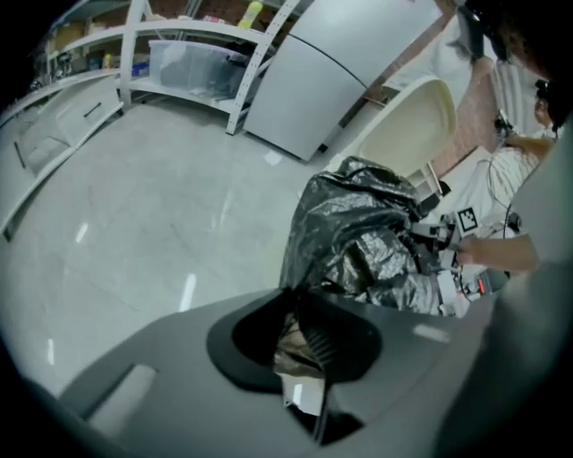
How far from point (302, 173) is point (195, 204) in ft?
2.31

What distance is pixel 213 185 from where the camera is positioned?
0.57m

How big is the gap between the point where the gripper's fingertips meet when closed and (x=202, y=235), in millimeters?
483

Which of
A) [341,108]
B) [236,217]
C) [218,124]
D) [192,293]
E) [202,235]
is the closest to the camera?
[192,293]

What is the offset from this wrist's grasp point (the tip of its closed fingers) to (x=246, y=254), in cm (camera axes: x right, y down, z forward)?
(-16.9, 6.6, 40.2)

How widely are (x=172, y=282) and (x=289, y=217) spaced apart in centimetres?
56.4

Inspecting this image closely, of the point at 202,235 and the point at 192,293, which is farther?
the point at 202,235

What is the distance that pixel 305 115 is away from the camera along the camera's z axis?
2.282 feet

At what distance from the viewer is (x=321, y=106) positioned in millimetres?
640

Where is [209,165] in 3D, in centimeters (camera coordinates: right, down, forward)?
(-39.8, -29.6, 59.6)

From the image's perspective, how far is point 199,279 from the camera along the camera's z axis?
0.39 meters

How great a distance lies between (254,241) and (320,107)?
84.2cm

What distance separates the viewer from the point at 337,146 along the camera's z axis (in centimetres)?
120.5

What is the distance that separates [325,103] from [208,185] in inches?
31.36

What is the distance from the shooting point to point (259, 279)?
490mm

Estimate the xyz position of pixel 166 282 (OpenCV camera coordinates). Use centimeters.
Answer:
(-39.9, 19.2, 33.7)

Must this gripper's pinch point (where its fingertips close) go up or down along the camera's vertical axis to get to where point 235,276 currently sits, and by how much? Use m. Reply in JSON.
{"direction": "down", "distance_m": 0.139}

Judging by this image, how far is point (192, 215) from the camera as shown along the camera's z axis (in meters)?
0.47

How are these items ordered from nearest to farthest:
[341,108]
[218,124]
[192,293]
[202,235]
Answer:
[192,293]
[202,235]
[341,108]
[218,124]

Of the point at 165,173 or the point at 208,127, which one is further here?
the point at 208,127

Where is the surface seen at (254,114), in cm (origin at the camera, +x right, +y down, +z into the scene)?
(-20.7, -69.0, 70.0)

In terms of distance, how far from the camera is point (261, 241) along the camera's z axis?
56.3cm

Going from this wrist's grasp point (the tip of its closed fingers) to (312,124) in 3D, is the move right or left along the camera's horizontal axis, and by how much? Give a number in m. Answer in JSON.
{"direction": "right", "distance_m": 0.147}

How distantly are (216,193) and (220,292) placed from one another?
0.41 meters

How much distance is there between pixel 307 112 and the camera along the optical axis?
676 mm

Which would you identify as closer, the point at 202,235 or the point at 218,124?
the point at 202,235

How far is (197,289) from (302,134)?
1.01 metres
